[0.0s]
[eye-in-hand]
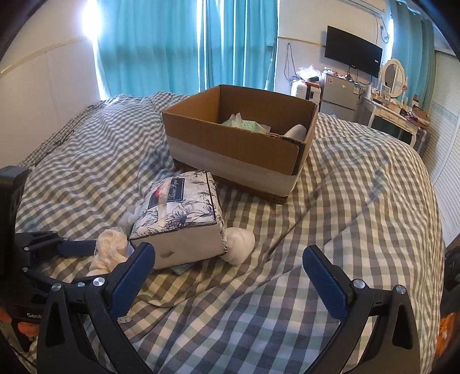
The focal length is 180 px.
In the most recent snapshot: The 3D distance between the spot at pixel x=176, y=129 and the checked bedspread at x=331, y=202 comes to 10 in.
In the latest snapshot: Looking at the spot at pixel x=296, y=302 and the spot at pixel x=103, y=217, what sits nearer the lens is the spot at pixel x=296, y=302.
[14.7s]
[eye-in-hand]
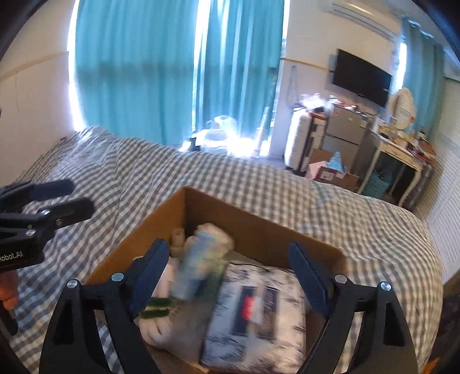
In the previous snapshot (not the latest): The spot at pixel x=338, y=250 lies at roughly 5 in from the camera.
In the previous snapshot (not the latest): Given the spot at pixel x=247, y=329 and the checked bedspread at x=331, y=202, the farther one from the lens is the checked bedspread at x=331, y=202.
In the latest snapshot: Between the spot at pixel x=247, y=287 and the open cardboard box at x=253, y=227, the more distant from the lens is the open cardboard box at x=253, y=227.
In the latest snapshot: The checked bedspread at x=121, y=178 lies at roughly 15 in from the camera.
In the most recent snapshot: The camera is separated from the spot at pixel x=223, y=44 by 58 in.
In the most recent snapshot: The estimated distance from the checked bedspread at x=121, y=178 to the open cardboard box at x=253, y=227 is 14 in.
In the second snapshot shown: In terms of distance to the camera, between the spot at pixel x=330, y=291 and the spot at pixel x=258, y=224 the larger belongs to the spot at pixel x=258, y=224.
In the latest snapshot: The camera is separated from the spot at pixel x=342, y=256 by 6 in.
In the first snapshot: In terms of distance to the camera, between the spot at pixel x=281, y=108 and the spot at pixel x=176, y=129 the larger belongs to the spot at pixel x=281, y=108.
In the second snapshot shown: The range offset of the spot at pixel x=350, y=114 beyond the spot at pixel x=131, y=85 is 10 in.
